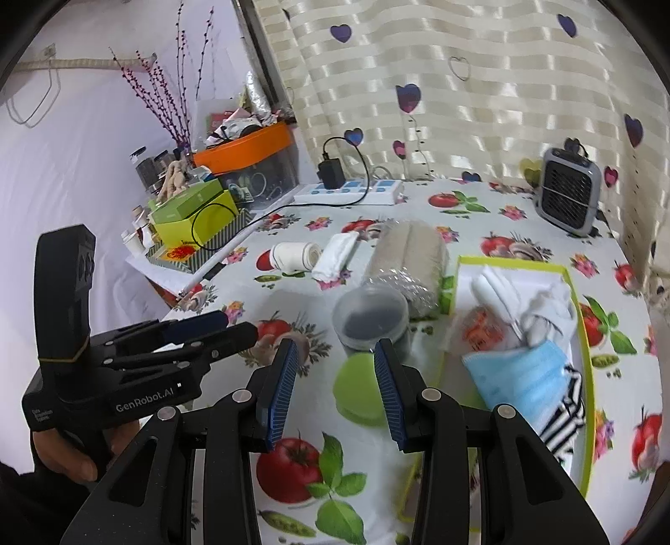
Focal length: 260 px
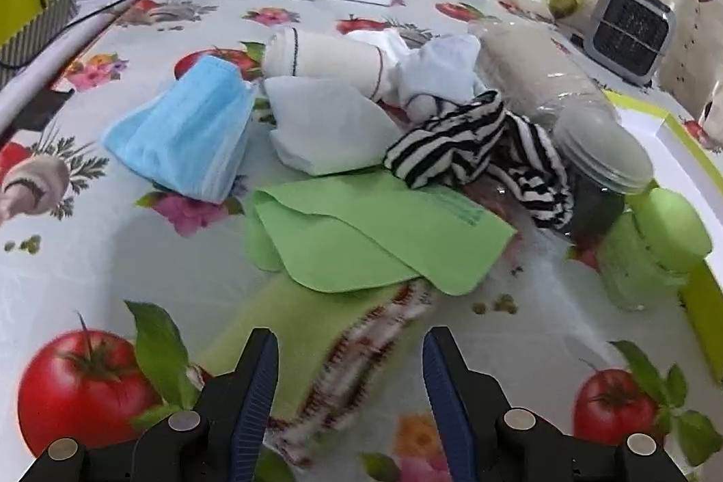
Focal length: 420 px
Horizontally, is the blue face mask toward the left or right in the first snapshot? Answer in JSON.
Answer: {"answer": "right"}
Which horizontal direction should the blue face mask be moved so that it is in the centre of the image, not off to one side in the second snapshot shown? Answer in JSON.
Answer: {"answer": "right"}
